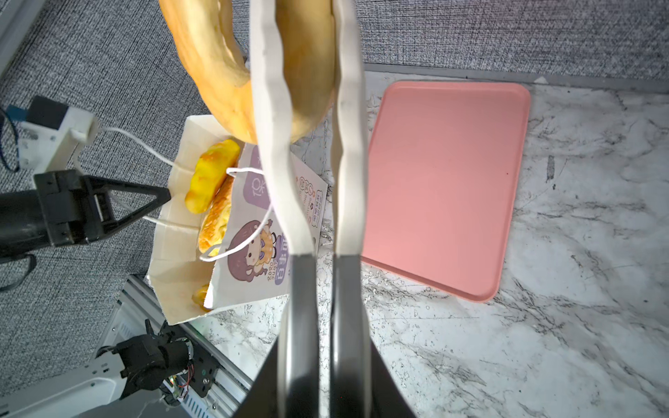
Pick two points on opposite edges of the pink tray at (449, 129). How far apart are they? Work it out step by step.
Physical span ≈ 38.3 cm
Opposite edges: (423, 283), (457, 82)
Apparent span = √((457 - 423)² + (283 - 82)²) = 204 px
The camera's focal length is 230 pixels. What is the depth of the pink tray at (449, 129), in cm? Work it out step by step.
Depth = focal length × physical span / apparent span = 230 × 38.3 / 204 = 43.2 cm
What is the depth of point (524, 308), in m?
0.358
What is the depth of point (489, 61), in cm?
47.4
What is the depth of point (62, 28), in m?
0.474
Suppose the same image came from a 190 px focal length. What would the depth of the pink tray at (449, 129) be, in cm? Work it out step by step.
Depth = focal length × physical span / apparent span = 190 × 38.3 / 204 = 35.7 cm
